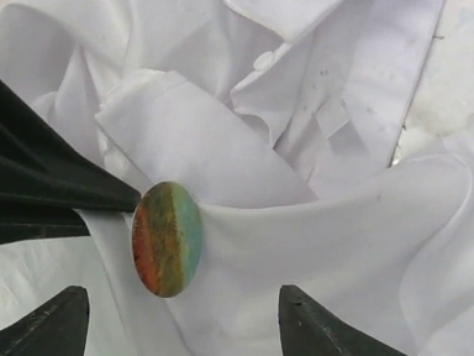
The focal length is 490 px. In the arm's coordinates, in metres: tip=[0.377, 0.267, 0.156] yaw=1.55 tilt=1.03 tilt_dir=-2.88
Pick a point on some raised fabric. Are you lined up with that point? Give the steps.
Raised fabric: pixel (321, 244)
Spot straight below the gripper: (244, 292)
Error right in the image ≈ 0.031 m
Error up in the image ≈ 0.021 m
Image right, in the arm's axes = (cos(yaw), sin(yaw)) = (cos(1.55), sin(1.55)) = (0.021, 1.000)
Image up, in the arm's axes = (-sin(yaw), cos(yaw)) = (-1.000, 0.021)
Move = error right × image right + error up × image up = 0.031 × (0.021, 1.000) + 0.021 × (-1.000, 0.021) = (-0.020, 0.031) m
New position = tip + move = (0.377, 0.267) + (-0.020, 0.031) = (0.357, 0.298) m
Length of the move = √((-0.020)² + 0.031²) = 0.037 m
Lined up (within 0.02 m)? 0.037 ≥ 0.02, so no
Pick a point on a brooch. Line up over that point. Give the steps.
Brooch: pixel (168, 239)
Spot straight below the gripper: (244, 292)
Error right in the image ≈ -0.015 m
Error up in the image ≈ 0.021 m
Image right, in the arm's axes = (cos(yaw), sin(yaw)) = (cos(1.55), sin(1.55)) = (0.021, 1.000)
Image up, in the arm's axes = (-sin(yaw), cos(yaw)) = (-1.000, 0.021)
Move = error right × image right + error up × image up = -0.015 × (0.021, 1.000) + 0.021 × (-1.000, 0.021) = (-0.021, -0.015) m
New position = tip + move = (0.377, 0.267) + (-0.021, -0.015) = (0.356, 0.252) m
Length of the move = √((-0.021)² + (-0.015)²) = 0.026 m
Already lined up (within 0.02 m)? 0.026 ≥ 0.02, so no
